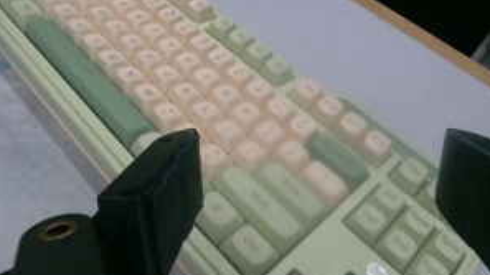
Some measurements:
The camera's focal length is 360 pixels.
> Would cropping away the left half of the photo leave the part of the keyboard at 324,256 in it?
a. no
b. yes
b. yes
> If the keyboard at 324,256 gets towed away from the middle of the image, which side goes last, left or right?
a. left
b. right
a. left
